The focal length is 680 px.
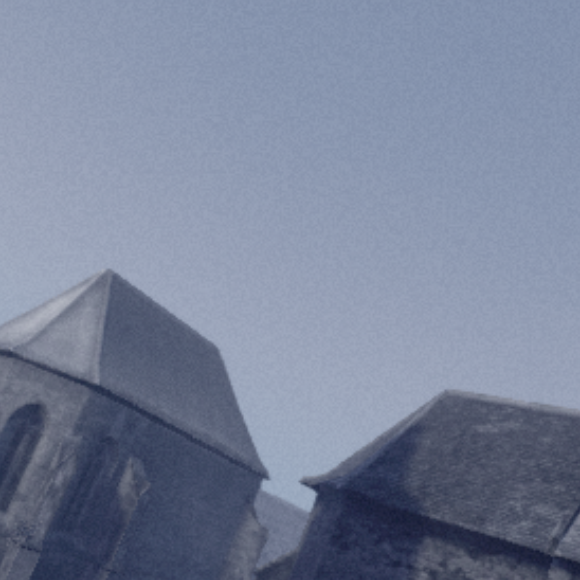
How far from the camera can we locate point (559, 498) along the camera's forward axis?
16.1 meters

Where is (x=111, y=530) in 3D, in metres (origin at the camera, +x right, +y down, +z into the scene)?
(-6.10, 8.28, 22.10)

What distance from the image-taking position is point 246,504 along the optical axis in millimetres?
28142

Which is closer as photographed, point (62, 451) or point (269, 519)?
point (62, 451)

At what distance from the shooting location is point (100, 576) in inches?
833

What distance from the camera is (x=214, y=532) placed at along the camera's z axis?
26746 millimetres

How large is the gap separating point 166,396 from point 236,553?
7792 millimetres

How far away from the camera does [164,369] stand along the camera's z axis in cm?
2628

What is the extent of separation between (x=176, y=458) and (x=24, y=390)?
6258 mm

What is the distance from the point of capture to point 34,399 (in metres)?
21.6

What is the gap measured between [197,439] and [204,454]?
3.04 feet

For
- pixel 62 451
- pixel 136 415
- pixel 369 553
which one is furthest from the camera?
pixel 136 415

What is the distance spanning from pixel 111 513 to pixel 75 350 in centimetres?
569

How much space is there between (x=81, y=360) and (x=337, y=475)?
30.7 ft

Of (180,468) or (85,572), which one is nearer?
(85,572)

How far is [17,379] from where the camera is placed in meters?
21.6

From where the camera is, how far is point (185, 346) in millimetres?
28511

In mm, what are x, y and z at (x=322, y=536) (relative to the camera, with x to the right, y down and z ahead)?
(960, 7324, 18876)

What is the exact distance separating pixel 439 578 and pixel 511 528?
7.38 feet

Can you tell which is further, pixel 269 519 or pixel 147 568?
pixel 269 519

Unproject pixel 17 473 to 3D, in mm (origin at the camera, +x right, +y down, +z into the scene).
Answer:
(-8718, 6000, 21238)

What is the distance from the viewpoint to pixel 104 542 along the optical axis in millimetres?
21946

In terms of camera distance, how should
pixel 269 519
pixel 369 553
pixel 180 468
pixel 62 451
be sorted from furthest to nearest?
1. pixel 269 519
2. pixel 180 468
3. pixel 62 451
4. pixel 369 553
